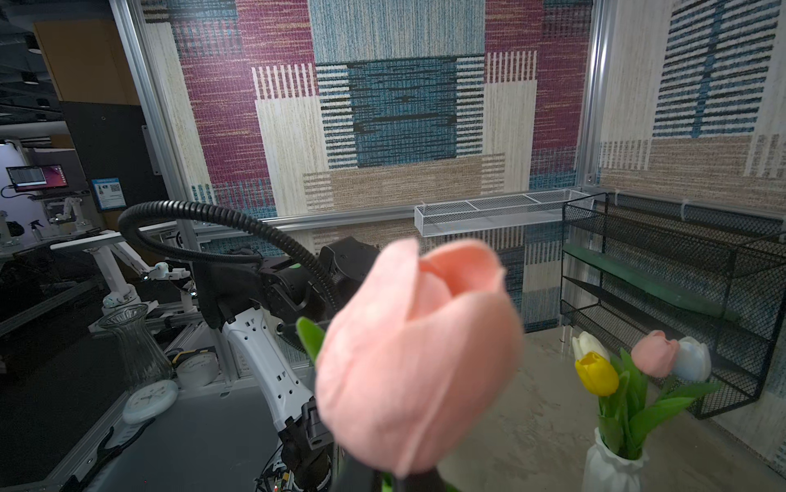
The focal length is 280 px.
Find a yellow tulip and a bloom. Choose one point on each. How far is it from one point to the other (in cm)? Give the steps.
Yellow tulip: pixel (599, 376), depth: about 28.7 cm
Bloom: pixel (692, 364), depth: about 30.0 cm
Offset in the image plane: about 11.1 cm
Depth offset = 30.0 - 28.7 = 1.3 cm
Distance = sqrt(offset in the image plane^2 + depth offset^2) = sqrt(11.1^2 + 1.3^2) = 11.2 cm
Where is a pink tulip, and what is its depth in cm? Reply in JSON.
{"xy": [653, 354], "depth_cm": 28.9}
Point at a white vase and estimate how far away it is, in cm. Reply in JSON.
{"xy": [612, 474], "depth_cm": 33.8}
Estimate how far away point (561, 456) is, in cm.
51.2
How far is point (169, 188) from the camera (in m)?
0.608
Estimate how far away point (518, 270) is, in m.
0.841
